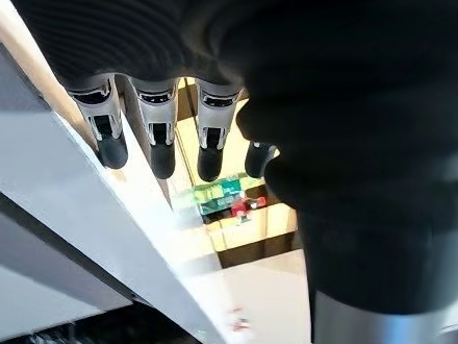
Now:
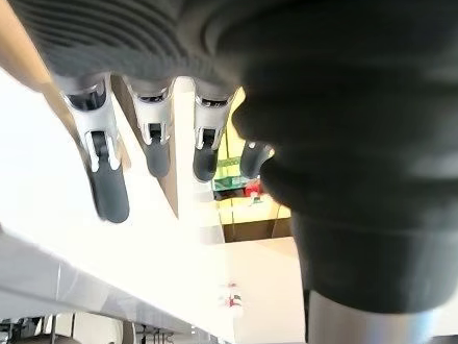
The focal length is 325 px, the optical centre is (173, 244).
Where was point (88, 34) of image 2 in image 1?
on the gripper
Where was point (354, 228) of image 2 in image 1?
on the gripper
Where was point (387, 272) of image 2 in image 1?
on the gripper
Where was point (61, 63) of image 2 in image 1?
on the gripper
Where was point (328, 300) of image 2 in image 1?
on the gripper
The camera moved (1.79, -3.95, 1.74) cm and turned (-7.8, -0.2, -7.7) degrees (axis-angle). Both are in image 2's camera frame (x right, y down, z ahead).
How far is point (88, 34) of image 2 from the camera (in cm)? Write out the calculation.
In image 1: it moves with the camera, so can't triangulate
Depth ≈ 7.5 cm
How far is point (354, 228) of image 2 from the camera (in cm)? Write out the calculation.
In image 1: it moves with the camera, so can't triangulate
Depth ≈ 6.1 cm
